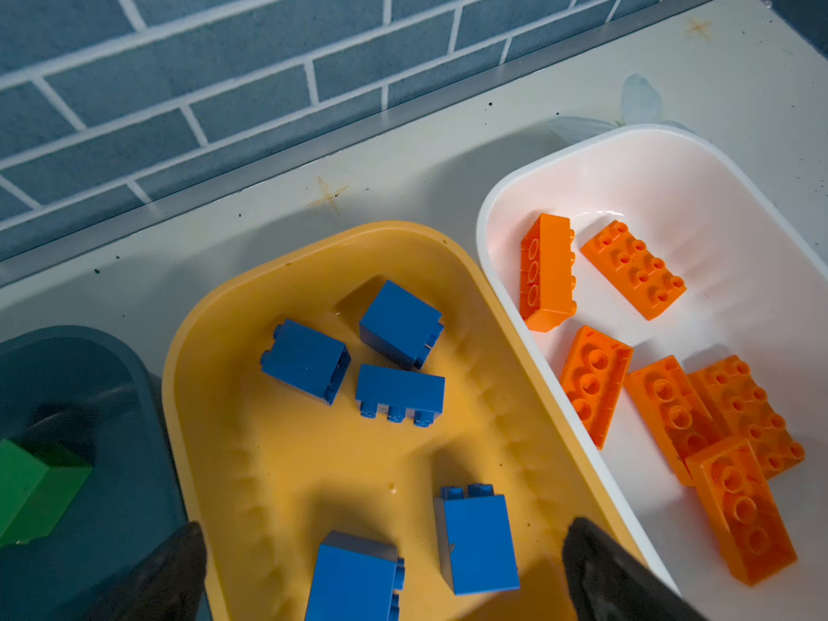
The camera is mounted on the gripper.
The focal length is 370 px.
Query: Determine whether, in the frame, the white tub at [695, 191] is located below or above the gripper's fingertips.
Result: Above
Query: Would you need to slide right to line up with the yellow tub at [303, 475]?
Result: No
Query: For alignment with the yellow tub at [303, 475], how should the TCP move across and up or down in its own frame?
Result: Left: 4.4 centimeters and down: 8.1 centimeters
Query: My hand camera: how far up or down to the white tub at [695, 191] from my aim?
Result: Up: 5.3 centimeters
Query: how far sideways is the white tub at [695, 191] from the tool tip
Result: Right: 19.2 centimeters
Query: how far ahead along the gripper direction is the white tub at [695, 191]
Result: 16.9 centimeters
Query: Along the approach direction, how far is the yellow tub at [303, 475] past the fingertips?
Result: 9.1 centimeters
